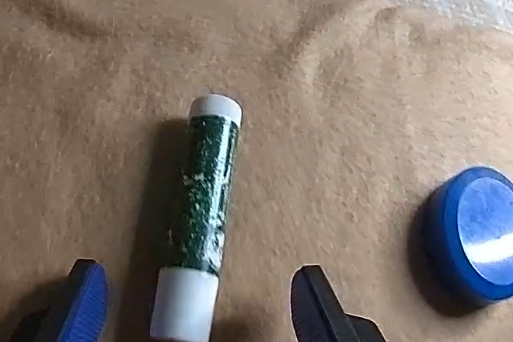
<question>I'm about to grab the green-and-white tube at (197, 232). How wide is it? Answer in inches. Just the number.</question>
<answer>0.5</answer>
